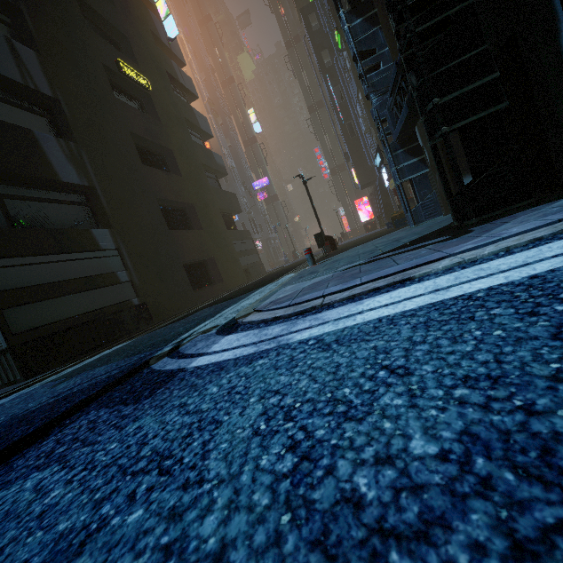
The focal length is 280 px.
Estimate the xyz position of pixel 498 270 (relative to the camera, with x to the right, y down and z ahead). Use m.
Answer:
(1.38, -0.07, 1.80)

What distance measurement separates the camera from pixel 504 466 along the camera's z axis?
1.88 ft

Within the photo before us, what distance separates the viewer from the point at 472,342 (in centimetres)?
108

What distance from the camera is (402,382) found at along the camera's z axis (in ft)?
3.25

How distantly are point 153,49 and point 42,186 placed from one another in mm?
14019

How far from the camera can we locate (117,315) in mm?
8670

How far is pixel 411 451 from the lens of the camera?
2.27 feet

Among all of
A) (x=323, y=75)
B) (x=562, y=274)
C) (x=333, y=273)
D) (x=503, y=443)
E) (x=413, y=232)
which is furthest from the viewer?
(x=323, y=75)

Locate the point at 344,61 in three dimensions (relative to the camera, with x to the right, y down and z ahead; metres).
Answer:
(4.46, -15.68, 20.27)

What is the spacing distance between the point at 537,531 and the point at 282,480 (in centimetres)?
52

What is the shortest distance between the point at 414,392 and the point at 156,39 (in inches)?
984

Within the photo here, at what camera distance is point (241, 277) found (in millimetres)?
17874

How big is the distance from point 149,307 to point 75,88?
27.3ft

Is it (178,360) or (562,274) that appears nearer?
(562,274)

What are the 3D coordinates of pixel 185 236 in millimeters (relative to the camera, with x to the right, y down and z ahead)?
(-4613, -2146, 13592)

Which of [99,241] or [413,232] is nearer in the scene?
[413,232]

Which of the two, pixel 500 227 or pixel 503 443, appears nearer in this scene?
pixel 503 443

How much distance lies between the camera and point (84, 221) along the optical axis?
9.37m

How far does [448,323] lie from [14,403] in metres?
5.29

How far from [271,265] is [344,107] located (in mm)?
17395

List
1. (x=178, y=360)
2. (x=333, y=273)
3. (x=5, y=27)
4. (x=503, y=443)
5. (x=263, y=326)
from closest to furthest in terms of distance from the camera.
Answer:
1. (x=503, y=443)
2. (x=178, y=360)
3. (x=263, y=326)
4. (x=333, y=273)
5. (x=5, y=27)

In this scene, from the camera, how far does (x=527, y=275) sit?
1.53 m

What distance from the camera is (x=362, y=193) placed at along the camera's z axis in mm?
40940
